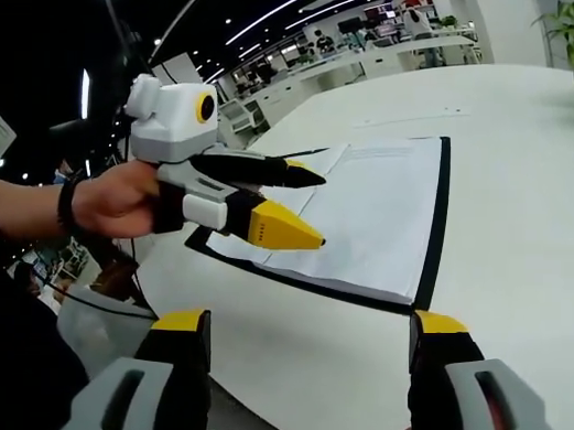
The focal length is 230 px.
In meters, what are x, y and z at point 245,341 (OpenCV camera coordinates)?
(-0.049, 0.141, 0.232)

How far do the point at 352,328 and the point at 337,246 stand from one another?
96 millimetres

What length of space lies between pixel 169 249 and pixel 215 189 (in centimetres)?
44.5

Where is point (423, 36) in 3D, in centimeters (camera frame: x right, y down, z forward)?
(231.3, -315.8, 265.8)

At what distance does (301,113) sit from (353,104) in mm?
276

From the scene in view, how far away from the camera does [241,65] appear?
4.837 m

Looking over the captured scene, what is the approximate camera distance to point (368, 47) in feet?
8.134

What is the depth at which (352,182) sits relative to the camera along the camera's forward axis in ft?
1.120

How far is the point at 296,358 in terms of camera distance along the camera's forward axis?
0.190 m

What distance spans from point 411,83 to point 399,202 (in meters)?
0.669

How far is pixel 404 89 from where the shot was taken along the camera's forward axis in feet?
2.014

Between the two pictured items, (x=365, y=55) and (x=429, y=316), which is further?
(x=365, y=55)

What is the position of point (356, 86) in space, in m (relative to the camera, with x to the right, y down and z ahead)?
(0.306, -0.588, 0.914)

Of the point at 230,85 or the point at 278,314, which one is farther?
the point at 230,85

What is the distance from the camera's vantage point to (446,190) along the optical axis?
24.5 cm

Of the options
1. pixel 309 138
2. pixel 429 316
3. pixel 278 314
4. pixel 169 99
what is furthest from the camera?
pixel 309 138

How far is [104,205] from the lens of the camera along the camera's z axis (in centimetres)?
16.9

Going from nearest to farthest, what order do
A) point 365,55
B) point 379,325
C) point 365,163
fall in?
point 379,325 → point 365,163 → point 365,55

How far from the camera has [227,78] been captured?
4.888m

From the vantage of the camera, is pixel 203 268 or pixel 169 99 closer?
pixel 169 99

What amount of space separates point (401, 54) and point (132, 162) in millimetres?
2637

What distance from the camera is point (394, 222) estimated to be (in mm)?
239

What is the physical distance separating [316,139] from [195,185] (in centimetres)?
48.1
